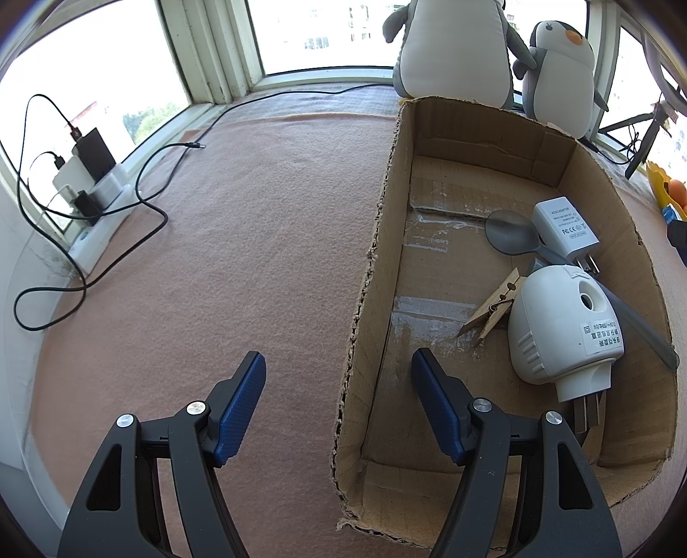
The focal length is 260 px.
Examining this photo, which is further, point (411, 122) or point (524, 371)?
point (411, 122)

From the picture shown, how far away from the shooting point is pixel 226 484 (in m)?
0.100

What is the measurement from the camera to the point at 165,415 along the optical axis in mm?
121

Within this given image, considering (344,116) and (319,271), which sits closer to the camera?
(319,271)

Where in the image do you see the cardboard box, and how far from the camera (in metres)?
(369,275), 0.086 metres

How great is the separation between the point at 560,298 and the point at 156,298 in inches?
9.89

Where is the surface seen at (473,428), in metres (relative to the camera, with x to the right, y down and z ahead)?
(0.043, 0.045, 0.065)

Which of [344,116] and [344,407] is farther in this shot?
[344,116]

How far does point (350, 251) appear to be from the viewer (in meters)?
0.169

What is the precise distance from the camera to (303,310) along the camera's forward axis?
0.494 ft

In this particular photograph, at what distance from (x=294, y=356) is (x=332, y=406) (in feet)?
0.112

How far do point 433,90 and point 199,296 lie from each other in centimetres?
36.2

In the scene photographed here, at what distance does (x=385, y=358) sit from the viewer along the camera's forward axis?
12.6 centimetres

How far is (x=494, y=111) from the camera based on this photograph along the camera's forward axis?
15.6cm

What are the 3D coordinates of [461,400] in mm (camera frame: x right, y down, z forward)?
(42, 39, 75)

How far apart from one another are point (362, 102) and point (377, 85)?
0.324ft

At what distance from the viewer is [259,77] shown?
1.324ft

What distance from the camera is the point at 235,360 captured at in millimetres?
138
